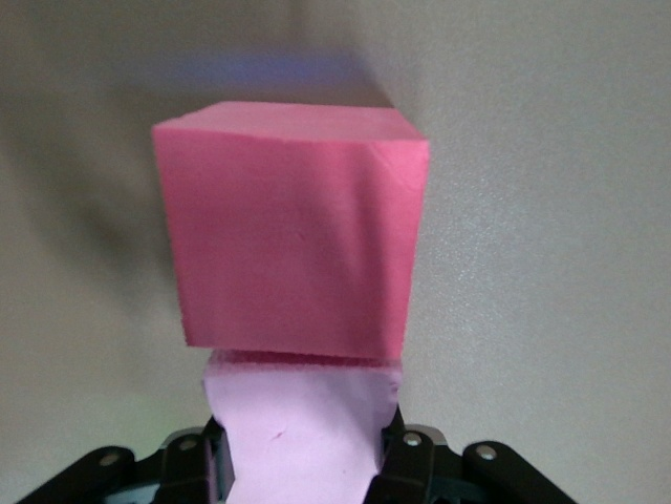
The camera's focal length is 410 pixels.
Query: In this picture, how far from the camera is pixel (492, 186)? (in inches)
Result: Maybe 5.9 inches.
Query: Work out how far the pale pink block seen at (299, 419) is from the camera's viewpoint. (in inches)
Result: The pale pink block seen at (299, 419) sits about 4.7 inches away.
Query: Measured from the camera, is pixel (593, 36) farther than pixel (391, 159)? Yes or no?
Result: yes
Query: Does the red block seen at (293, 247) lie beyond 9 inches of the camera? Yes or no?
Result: no
